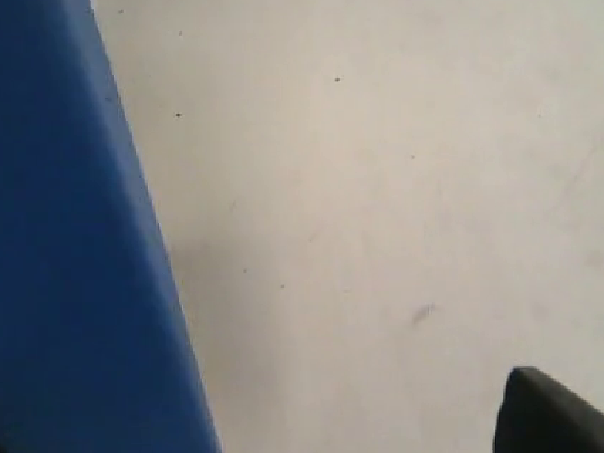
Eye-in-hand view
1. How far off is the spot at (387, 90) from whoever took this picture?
Roughly 12.1 inches.
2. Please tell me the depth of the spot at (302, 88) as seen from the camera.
Roughly 12.4 inches.
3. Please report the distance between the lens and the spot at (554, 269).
Roughly 9.6 inches.
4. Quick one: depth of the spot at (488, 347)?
Roughly 9.0 inches.
